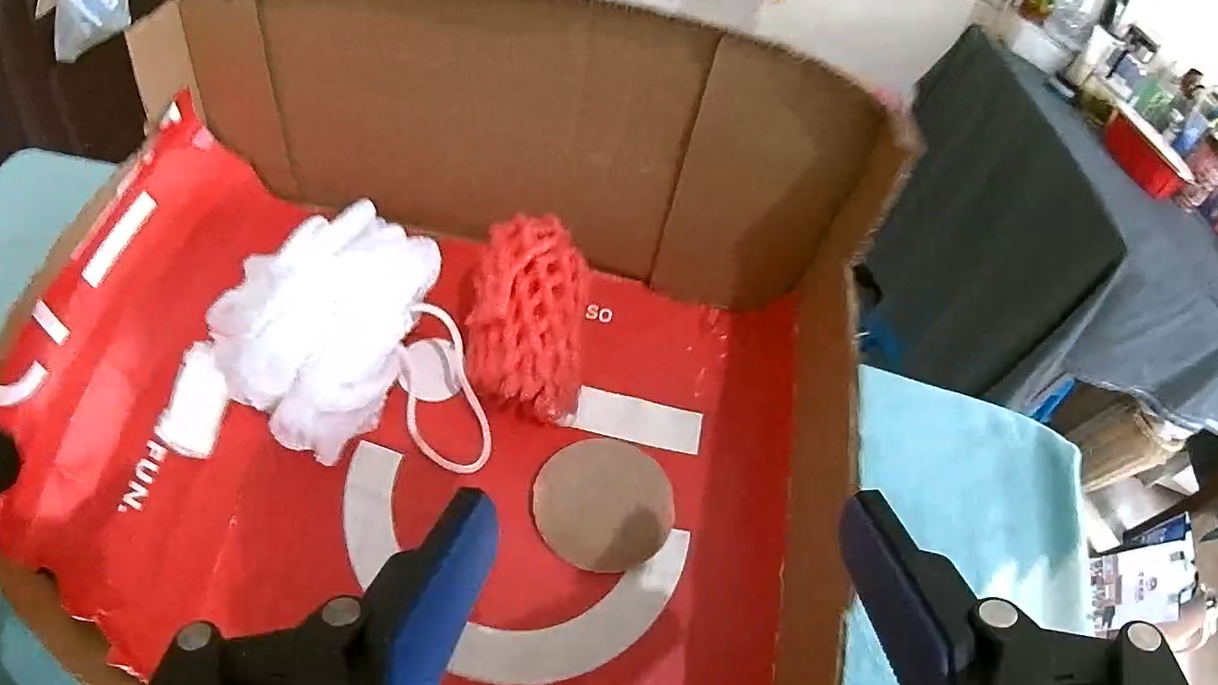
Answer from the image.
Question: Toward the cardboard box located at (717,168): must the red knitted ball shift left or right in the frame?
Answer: Right.

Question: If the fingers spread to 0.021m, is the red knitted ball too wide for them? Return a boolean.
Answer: True

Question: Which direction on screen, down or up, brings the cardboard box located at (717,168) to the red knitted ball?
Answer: Down.

